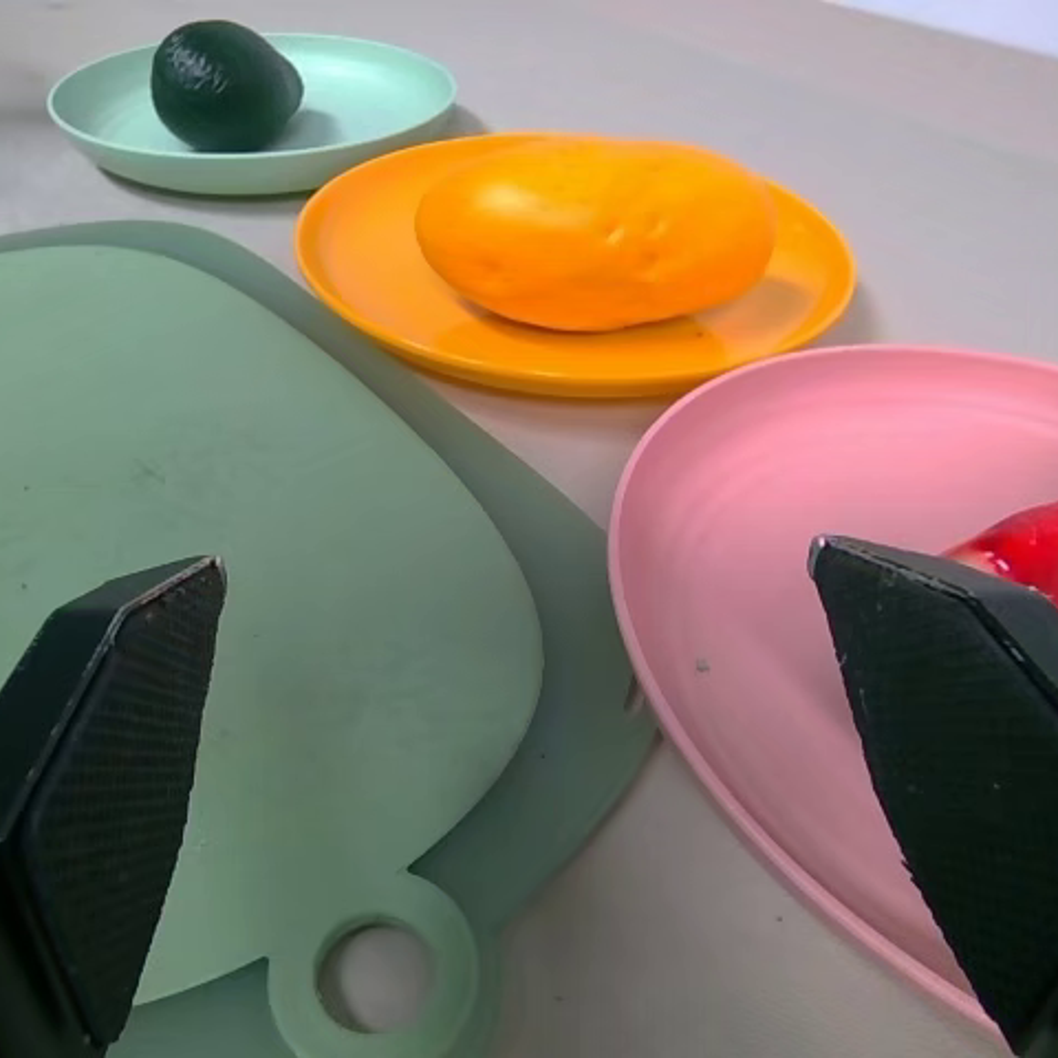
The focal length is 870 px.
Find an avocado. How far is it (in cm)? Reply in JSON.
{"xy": [230, 89], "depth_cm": 36.5}
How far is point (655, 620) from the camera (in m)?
0.186
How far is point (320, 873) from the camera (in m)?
0.153
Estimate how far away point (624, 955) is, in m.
0.147
